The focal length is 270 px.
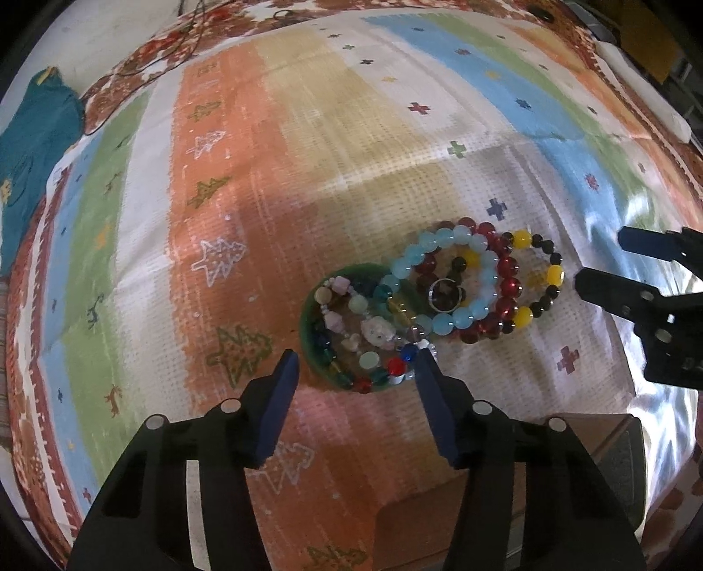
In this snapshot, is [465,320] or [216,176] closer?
[465,320]

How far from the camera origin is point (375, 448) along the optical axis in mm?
132

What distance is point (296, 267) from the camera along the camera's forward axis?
0.16 metres

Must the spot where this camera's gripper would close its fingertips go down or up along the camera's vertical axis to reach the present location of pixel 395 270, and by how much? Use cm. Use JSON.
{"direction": "up", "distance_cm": 4.5}

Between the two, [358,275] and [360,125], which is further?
[360,125]

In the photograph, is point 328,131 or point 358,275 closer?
point 358,275

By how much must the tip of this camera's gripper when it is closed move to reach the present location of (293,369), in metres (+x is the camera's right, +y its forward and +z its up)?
(-0.026, -0.023, 0.002)

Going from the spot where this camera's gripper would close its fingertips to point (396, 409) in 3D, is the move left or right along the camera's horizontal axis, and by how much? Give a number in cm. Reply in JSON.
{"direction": "right", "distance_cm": 2.3}

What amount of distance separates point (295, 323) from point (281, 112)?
19.4 cm

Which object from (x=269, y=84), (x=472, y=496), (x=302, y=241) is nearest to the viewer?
(x=472, y=496)

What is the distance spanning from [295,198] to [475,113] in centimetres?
18.2

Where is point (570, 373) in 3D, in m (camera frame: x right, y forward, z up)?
(0.143, 0.132, -0.055)

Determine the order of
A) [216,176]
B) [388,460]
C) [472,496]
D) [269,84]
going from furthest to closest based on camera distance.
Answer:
1. [269,84]
2. [216,176]
3. [388,460]
4. [472,496]

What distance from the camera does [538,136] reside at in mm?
185

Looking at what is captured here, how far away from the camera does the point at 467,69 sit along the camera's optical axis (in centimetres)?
22.1

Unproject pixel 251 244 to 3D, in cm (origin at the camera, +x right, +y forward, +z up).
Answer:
(-7.0, 16.8, 3.0)

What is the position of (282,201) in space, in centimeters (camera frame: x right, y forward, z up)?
(-5.1, 17.5, 6.1)

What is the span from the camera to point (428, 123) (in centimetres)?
18.8

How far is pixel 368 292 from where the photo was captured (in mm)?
148

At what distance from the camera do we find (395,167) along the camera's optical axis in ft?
0.58

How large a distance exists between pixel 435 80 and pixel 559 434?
305 mm

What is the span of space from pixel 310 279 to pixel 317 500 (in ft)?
0.44

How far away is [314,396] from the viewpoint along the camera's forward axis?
0.461ft

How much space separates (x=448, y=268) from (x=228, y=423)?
140 mm

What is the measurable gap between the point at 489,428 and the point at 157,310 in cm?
20.4

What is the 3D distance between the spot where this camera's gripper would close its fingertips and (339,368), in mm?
14

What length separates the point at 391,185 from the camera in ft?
0.56
